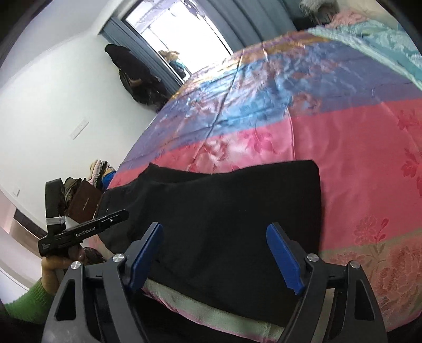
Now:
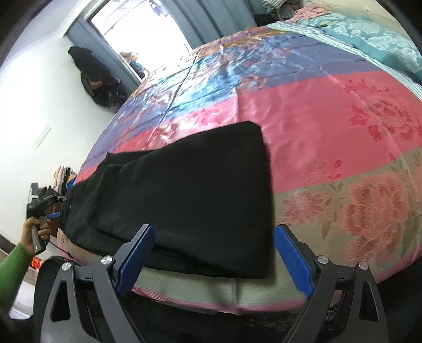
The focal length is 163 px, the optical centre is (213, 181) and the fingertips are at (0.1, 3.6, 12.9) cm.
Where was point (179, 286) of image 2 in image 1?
[213, 316]
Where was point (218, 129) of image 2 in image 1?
[276, 164]
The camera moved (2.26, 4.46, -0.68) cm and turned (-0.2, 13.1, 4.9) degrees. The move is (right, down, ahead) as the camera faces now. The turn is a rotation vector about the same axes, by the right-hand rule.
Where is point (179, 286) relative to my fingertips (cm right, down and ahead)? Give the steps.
Same point in image 1: (213, 316)
Lens distortion: too large to triangulate
Depth by eye ≈ 13.8 cm
Right of the camera ≈ -3.4 cm
Down from the camera ≈ 10.6 cm
Offset = (right, down, depth) - fingertips = (-3.4, 10.6, 13.8) - (0.1, 3.6, 12.9) = (-3.5, 7.0, 0.9) cm
Between the fingers? no
